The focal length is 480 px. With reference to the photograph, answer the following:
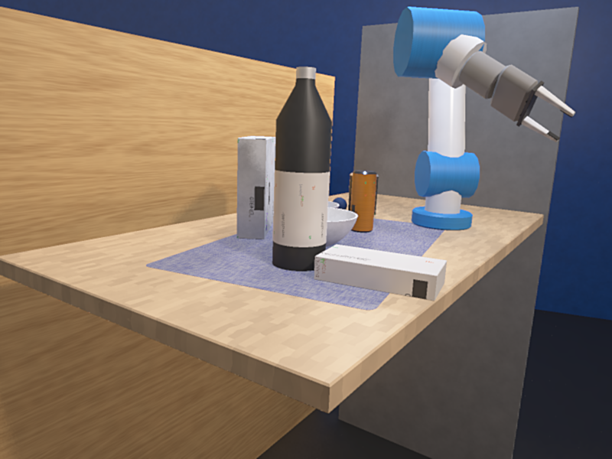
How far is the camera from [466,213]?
1.15 m

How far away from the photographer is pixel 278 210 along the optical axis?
75.2 centimetres

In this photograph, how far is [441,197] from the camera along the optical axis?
113.1cm

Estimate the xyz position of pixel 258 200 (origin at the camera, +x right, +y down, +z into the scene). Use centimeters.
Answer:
(-9.4, -5.6, 93.8)

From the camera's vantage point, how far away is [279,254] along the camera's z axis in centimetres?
76.1

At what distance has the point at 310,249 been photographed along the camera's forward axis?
75.1 cm

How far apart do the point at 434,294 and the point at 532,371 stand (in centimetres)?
210.9

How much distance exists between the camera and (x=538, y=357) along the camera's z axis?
8.412 feet

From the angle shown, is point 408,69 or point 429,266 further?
point 408,69

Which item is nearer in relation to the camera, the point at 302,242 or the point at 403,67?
the point at 302,242

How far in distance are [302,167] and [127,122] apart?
546mm

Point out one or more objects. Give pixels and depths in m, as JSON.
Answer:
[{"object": "can", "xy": [363, 200], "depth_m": 1.035}, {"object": "box", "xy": [255, 186], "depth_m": 0.932}, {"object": "bottle", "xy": [301, 176], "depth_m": 0.723}]

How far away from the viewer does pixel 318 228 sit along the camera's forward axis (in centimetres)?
75.2

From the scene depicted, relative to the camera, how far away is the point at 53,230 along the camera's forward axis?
0.97m

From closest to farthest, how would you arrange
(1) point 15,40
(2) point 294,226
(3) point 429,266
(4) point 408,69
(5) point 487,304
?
(3) point 429,266 → (2) point 294,226 → (4) point 408,69 → (1) point 15,40 → (5) point 487,304

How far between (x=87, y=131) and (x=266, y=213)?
41.1 centimetres

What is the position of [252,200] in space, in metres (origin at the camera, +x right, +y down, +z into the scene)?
(-0.106, -0.058, 0.938)

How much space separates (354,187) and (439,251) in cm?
23.4
